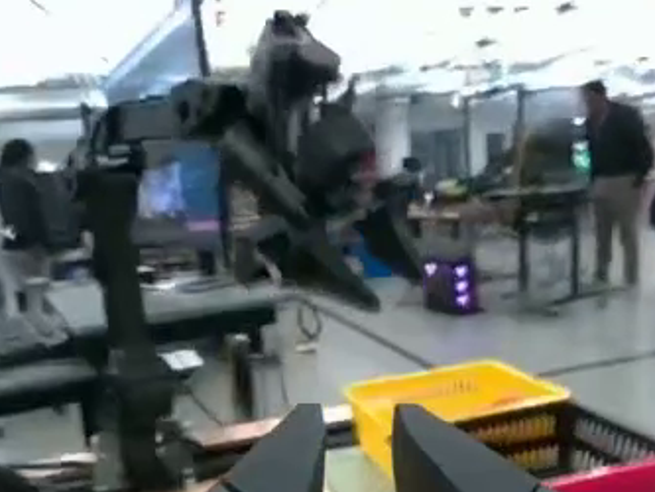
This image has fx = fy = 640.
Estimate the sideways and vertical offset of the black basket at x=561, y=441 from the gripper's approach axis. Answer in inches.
7.3 in right, 7.8 in down
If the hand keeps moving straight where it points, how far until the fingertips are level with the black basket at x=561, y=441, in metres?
~0.324 m
